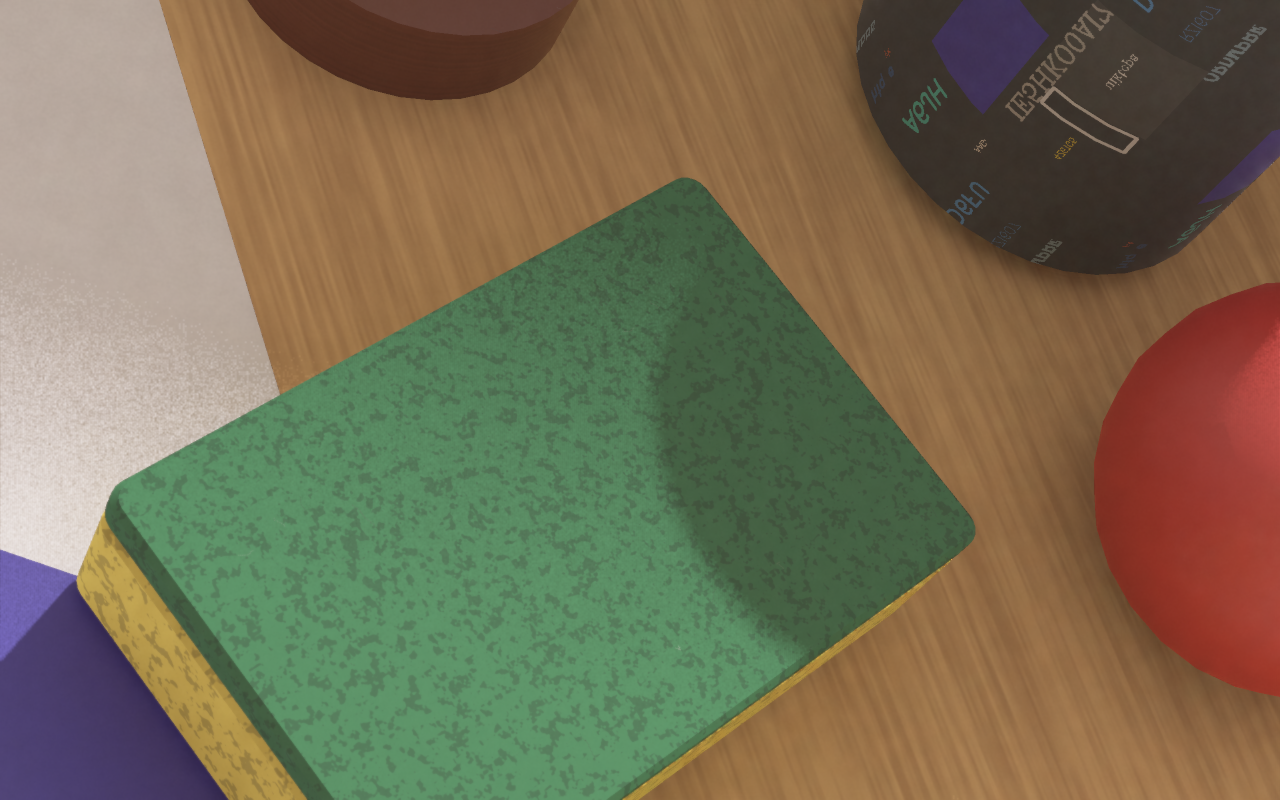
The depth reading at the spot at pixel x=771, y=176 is seventeen inches.
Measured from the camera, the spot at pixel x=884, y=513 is fifteen inches away.
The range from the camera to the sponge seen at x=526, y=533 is fourteen inches.
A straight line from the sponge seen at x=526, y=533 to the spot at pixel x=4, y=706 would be three inches long.
